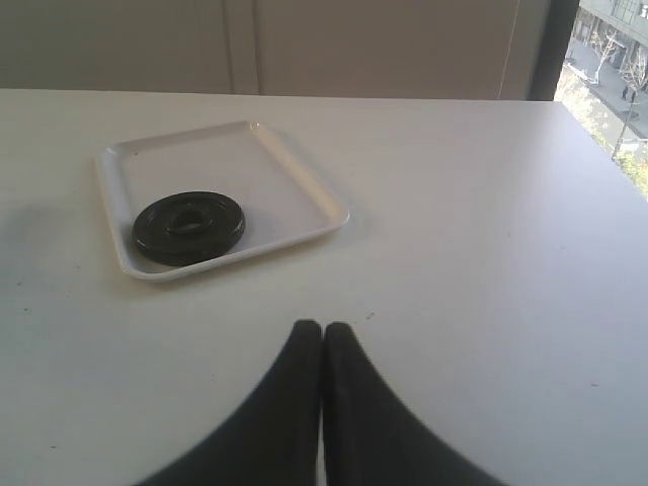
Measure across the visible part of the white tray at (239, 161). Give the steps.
True span ≈ 19.7 cm
Edges: (109, 221), (306, 168)
Apparent span = √((306 - 109)² + (221 - 168)²) = 204 px
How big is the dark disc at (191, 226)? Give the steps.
True span ≈ 9.2 cm
Edges: (135, 242), (243, 213)
Apparent span = √((243 - 135)² + (242 - 213)²) = 112 px
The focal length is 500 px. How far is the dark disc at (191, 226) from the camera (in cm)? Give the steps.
Depth = focal length · true span / apparent span = 500 · 9.2 / 112 = 41.1 cm
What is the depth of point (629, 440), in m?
0.27
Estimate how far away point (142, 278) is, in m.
0.38
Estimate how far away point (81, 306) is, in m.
0.38
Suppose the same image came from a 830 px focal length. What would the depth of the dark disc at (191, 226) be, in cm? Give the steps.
Depth = focal length · true span / apparent span = 830 · 9.2 / 112 = 68.2 cm
